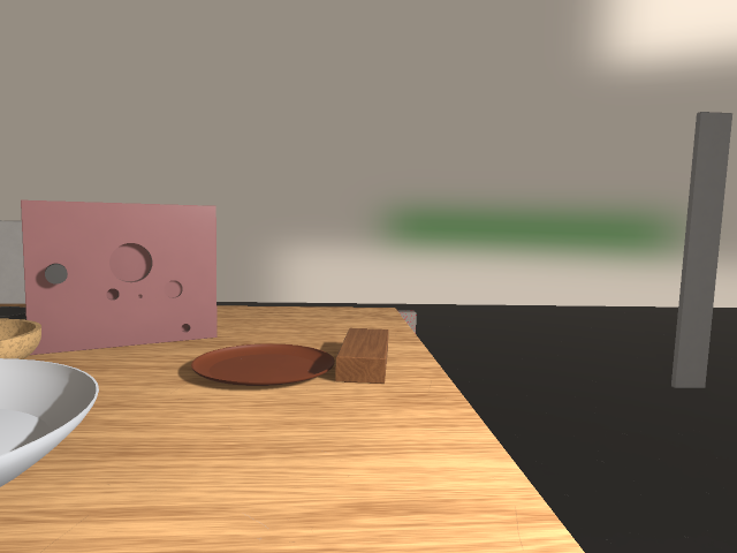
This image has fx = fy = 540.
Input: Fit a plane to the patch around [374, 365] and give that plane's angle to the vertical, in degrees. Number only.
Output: 0
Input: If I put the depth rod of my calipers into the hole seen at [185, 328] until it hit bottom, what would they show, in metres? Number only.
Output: 0.011
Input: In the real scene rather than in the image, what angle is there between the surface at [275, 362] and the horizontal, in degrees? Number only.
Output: 0
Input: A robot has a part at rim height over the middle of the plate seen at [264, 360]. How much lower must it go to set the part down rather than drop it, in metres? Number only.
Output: 0.007
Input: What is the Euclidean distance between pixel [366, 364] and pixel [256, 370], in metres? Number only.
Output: 0.107
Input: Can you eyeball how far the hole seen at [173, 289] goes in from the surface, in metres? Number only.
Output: 0.004
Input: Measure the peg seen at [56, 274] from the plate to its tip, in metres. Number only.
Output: 0.013
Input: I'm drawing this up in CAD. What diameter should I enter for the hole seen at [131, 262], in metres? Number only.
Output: 0.043
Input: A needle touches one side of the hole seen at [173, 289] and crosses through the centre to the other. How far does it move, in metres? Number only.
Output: 0.020
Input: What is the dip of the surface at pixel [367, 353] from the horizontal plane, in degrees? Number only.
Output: 1
